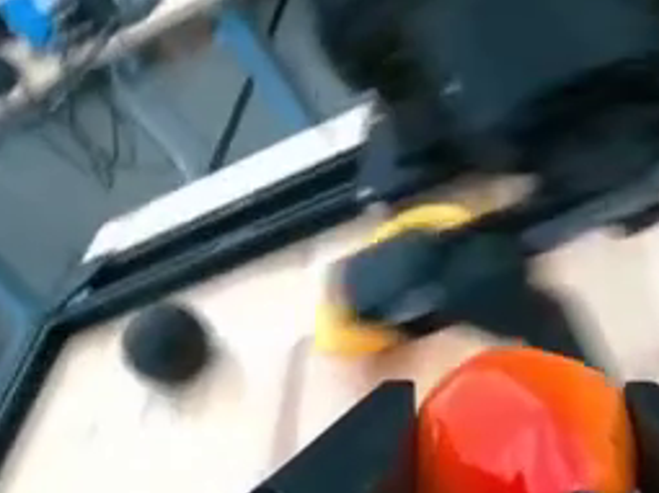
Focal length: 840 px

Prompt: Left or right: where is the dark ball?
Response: Left.

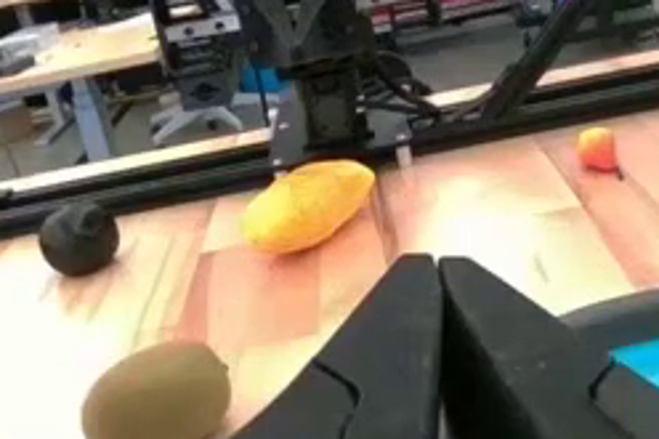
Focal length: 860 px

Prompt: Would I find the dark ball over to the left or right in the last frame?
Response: Left.

